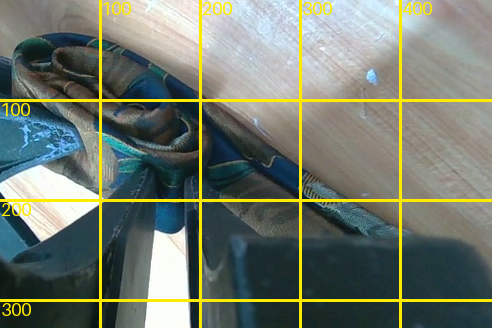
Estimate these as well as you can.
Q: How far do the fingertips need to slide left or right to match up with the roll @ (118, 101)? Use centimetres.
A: Best guess: 1.8 cm left.
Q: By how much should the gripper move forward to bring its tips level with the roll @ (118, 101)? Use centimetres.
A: Close to 2.0 cm.
